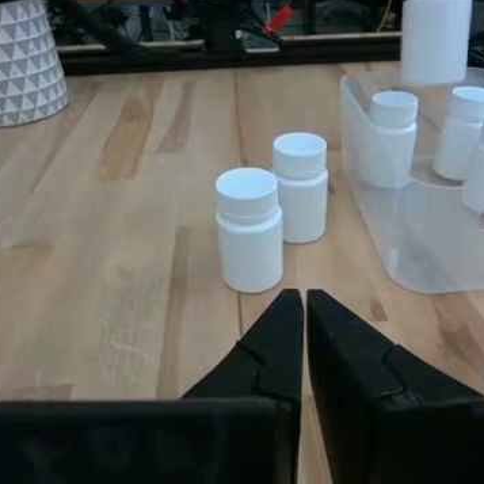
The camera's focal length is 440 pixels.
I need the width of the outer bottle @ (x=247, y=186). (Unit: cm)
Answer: 3.7cm
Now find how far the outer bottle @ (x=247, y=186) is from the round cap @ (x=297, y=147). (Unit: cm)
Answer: 5.7cm
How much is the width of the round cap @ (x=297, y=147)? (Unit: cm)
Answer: 3.3cm
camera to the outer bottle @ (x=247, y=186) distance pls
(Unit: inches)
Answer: 9.9in
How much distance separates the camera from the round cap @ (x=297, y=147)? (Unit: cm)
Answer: 28.9cm
